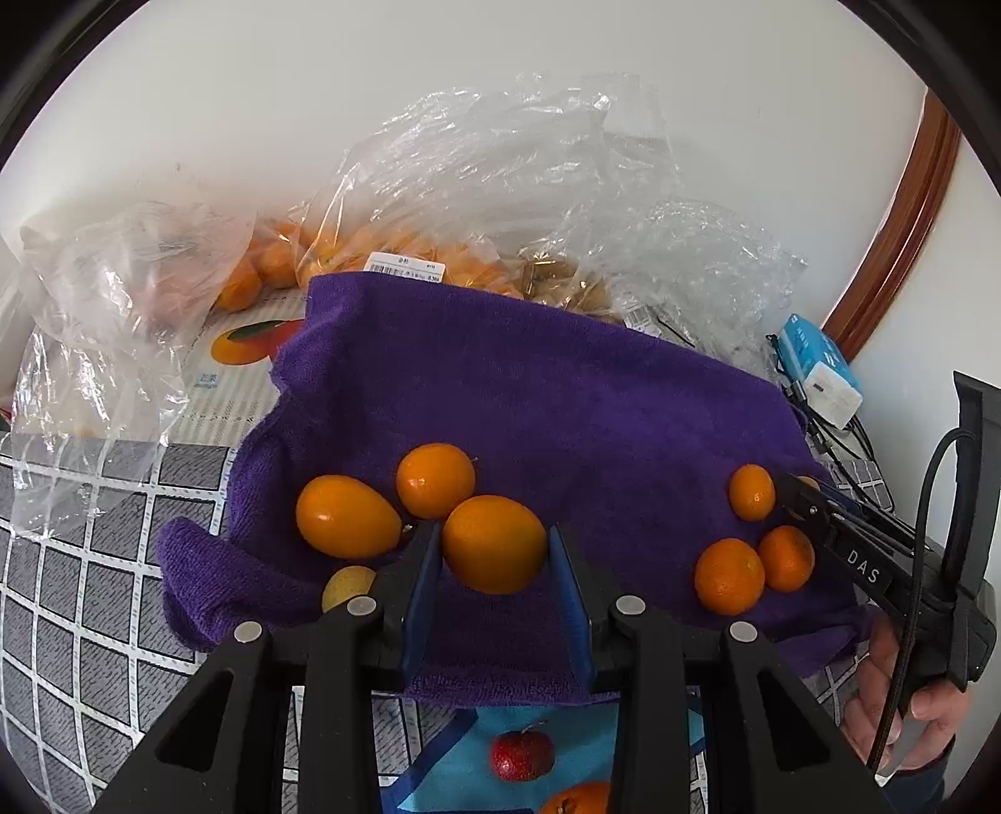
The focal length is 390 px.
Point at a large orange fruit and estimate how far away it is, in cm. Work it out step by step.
Position in the image: (495, 543)
Endpoints: (443, 526), (543, 564)
Apparent size = √((543 − 443)² + (564 − 526)²) = 107 px
True size ≈ 3.2 cm
Distance = focal length × true size ÷ apparent size = 390 × 3.2 ÷ 107 = 11.7 cm
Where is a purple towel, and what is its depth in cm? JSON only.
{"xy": [564, 401], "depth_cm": 22.7}
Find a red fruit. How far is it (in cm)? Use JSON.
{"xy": [523, 755], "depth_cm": 9.8}
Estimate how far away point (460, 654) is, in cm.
12.9
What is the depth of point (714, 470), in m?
0.222
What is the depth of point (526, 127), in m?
0.206
